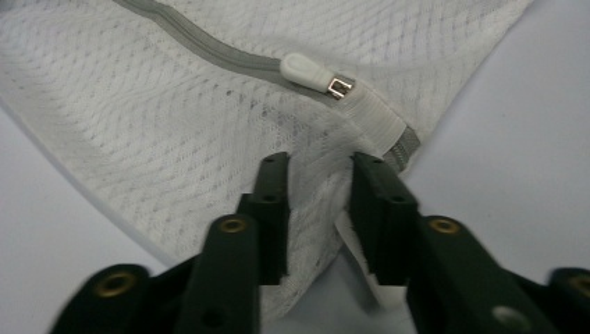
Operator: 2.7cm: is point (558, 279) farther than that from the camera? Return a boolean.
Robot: true
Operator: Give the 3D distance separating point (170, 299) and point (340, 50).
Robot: around 11.6cm
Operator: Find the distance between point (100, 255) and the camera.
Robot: around 11.6cm
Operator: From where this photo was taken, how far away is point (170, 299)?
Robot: around 6.0cm
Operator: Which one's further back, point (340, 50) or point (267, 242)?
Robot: point (340, 50)
